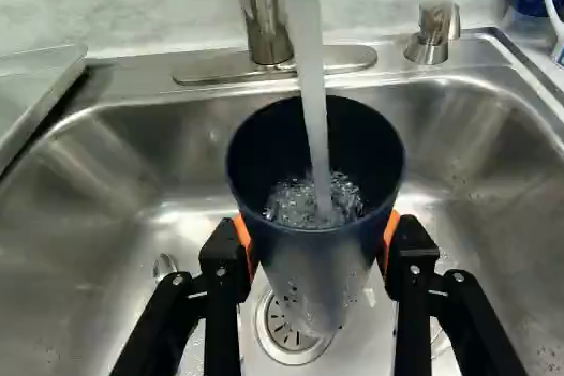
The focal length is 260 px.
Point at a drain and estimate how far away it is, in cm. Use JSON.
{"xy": [285, 344], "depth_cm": 33.3}
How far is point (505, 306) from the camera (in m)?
0.30
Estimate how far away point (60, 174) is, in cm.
29.2
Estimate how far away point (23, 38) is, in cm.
35.4
